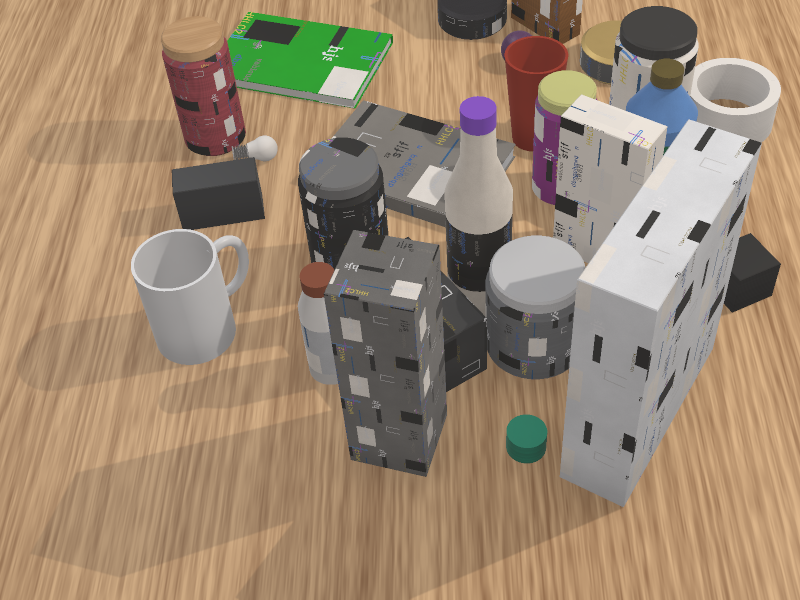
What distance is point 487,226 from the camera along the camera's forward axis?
97.4 centimetres

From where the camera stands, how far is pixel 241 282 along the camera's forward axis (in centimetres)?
107.7

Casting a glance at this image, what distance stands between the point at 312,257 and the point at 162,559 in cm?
32.4

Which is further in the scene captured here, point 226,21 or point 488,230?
point 226,21

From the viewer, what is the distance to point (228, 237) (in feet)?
3.394

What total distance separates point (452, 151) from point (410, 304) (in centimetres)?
44.0

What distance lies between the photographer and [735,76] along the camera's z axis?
1236mm

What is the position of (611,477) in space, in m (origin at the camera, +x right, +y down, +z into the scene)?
(0.170, 0.143, 0.902)

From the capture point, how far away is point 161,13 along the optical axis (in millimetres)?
1440

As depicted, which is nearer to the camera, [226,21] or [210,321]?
[210,321]

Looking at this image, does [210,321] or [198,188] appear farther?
[198,188]

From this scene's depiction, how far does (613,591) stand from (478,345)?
0.792 ft

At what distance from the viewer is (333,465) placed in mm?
967

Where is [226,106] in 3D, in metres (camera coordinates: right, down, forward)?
(-0.186, -0.207, 1.201)

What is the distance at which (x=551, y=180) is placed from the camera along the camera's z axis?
1133 mm

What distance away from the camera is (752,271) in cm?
102.6

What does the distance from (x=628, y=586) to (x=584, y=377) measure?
0.177 meters

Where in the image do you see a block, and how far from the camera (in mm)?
[751,274], 1024 mm
